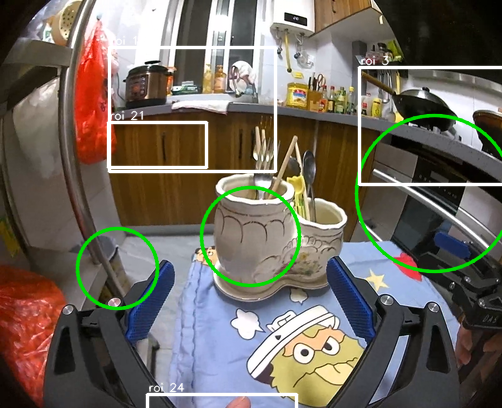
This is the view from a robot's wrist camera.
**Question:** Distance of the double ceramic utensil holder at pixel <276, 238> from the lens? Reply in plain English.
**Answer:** The depth is 19.4 cm.

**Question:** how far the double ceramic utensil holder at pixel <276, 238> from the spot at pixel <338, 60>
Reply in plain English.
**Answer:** Around 161.2 cm.

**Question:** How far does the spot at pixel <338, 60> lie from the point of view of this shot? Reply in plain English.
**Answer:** It's 107.0 cm away.

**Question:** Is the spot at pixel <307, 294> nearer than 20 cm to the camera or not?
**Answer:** nope

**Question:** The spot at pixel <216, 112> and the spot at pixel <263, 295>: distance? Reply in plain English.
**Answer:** About 87.2 cm, straight-line.

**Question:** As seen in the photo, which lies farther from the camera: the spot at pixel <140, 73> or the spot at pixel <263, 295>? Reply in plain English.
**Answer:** My answer is the spot at pixel <140, 73>.

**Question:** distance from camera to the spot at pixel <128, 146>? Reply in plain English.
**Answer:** Roughly 85.2 cm from the viewpoint.

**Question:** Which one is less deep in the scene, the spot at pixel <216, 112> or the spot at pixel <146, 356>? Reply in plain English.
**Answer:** Should be the spot at pixel <146, 356>.

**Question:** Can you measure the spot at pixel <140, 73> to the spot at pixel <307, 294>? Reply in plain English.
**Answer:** Best guess: 122.8 cm.

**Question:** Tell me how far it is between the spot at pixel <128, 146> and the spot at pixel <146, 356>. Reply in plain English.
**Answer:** About 98.4 cm, straight-line.

